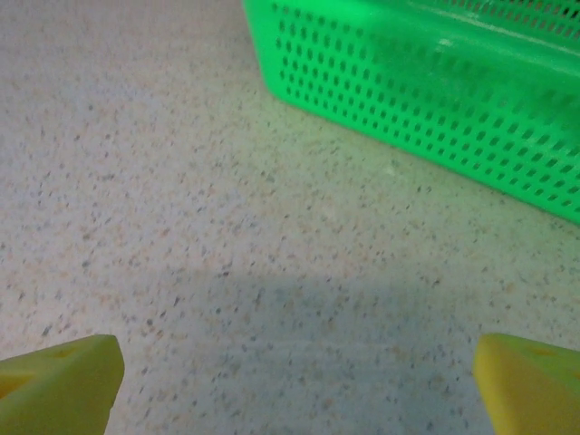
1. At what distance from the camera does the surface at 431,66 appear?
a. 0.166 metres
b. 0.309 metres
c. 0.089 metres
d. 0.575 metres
a
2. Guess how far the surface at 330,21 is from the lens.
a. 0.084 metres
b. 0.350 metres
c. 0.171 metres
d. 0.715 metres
c
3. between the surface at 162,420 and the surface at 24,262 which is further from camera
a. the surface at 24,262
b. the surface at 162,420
a
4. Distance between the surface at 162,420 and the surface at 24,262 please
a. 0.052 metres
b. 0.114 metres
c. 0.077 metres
b
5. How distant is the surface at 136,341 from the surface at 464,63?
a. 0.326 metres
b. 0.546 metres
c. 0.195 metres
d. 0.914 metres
c
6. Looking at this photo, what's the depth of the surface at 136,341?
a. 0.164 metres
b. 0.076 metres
a
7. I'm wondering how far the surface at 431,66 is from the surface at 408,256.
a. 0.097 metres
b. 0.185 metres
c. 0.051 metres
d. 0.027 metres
a
